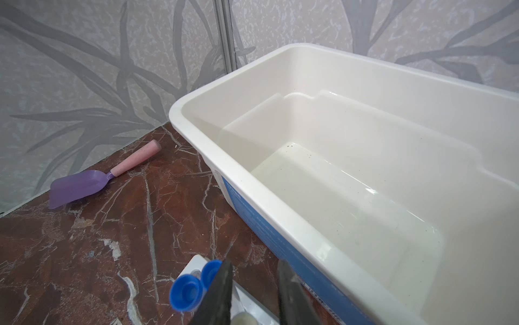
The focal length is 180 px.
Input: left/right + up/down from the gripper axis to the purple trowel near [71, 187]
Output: Left 33.6 centimetres and down 10.4 centimetres.
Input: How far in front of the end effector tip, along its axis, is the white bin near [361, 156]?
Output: 20.3 centimetres.
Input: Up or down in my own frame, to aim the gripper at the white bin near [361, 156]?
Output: Down.
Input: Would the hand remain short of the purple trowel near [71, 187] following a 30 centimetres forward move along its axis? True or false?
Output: False.
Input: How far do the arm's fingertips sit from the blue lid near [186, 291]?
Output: 4.4 centimetres.
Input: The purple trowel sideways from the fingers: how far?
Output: Left 33.6 centimetres.
